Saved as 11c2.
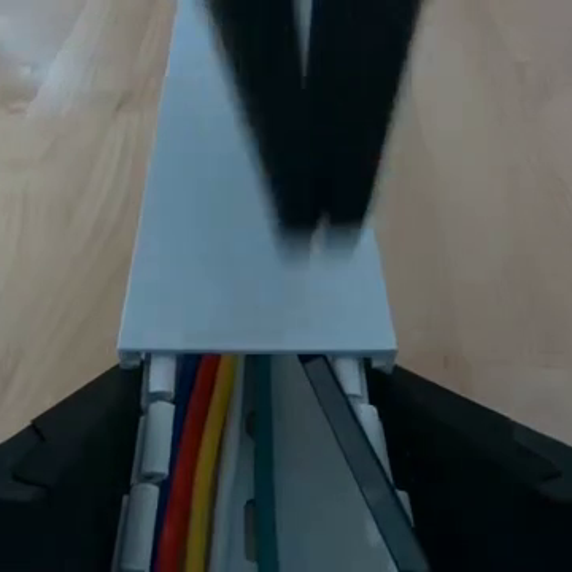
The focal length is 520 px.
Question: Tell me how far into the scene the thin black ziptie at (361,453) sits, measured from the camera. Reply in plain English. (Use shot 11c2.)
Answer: Looks like 0.085 meters.

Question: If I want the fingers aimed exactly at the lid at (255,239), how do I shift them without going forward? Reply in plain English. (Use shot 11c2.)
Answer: Correction is 0.001 meters to the left and 0.029 meters up.

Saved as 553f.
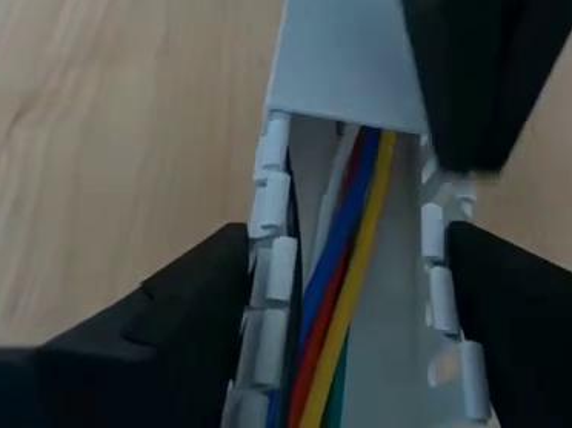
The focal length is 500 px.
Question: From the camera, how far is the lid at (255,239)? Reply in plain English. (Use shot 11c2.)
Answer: Its depth is about 0.108 meters.

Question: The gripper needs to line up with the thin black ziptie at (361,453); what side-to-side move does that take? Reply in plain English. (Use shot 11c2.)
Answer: 0.015 meters to the right, more or less.

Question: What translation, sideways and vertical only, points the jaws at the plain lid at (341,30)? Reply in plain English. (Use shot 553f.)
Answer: Just 0.002 meters to the left and 0.043 meters up.

